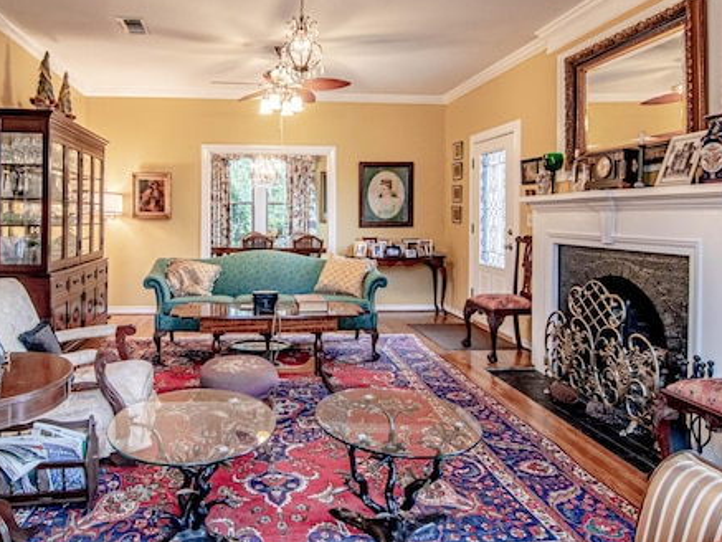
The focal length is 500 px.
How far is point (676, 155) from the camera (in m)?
2.895
